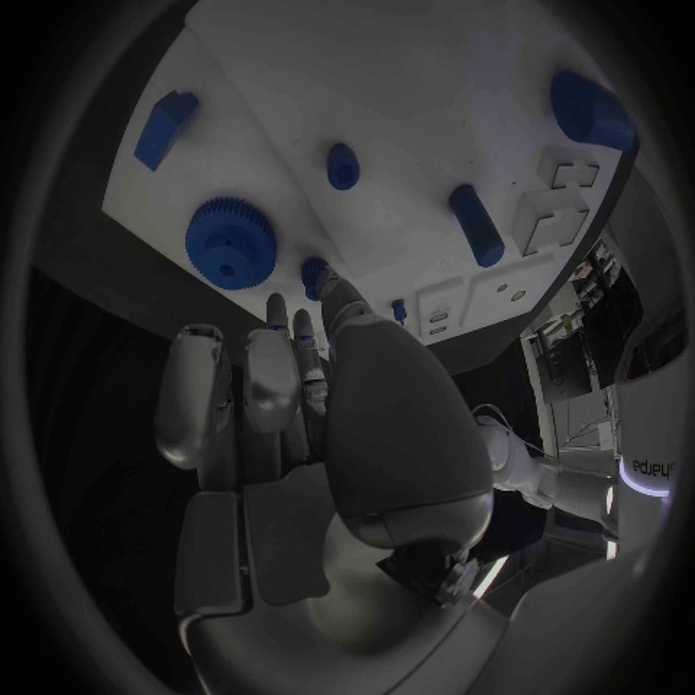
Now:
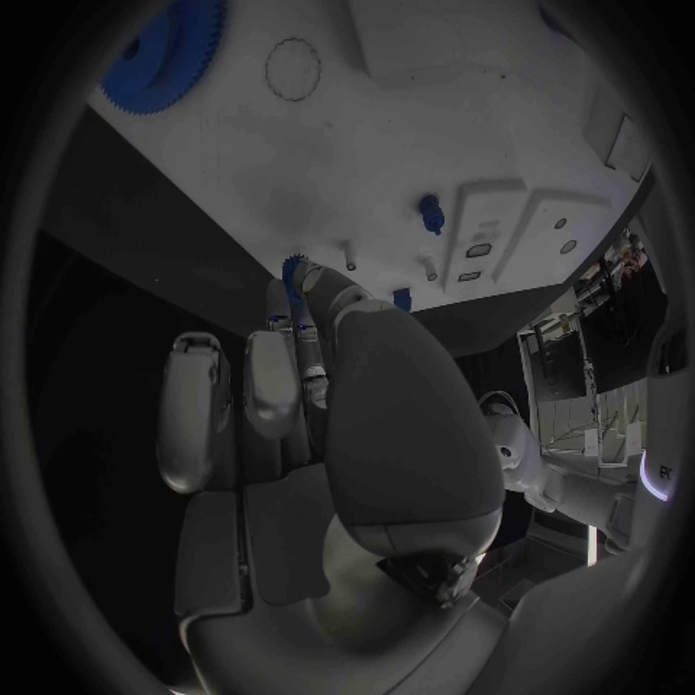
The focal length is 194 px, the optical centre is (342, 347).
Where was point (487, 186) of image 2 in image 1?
[434, 286]
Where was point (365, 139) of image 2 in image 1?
[354, 286]
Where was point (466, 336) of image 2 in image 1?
[457, 360]
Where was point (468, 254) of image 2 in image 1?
[432, 320]
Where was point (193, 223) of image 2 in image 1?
[251, 323]
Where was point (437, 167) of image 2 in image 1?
[399, 287]
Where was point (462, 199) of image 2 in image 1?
[418, 298]
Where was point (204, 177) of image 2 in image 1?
[262, 306]
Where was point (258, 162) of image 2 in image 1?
[295, 301]
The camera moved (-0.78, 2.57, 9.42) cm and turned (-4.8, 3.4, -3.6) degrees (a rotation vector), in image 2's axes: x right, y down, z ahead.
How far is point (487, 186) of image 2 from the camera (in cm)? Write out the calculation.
Same point in image 1: (434, 286)
Lens distortion: too large to triangulate
Estimated depth ≈ 9.0 cm
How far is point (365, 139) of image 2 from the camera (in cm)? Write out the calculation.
Same point in image 1: (354, 286)
Lens distortion: too large to triangulate
Estimated depth ≈ 7.6 cm
